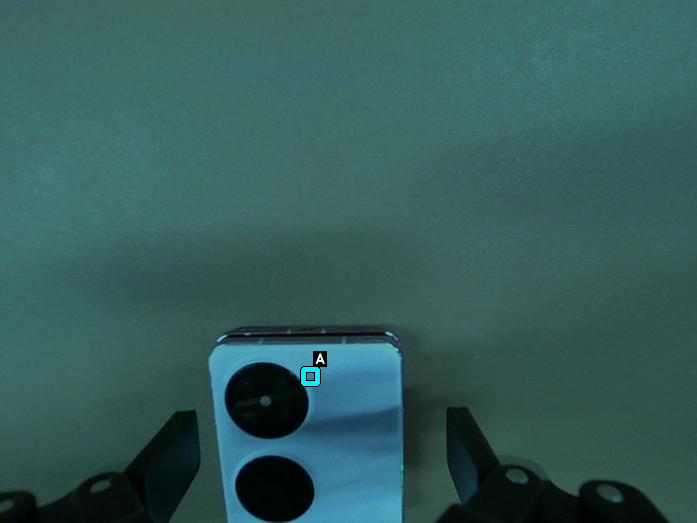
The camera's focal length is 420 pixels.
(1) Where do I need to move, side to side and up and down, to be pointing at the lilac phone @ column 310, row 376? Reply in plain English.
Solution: Needs 0.004 m to the left and 0.020 m up to point at the lilac phone @ column 310, row 376.
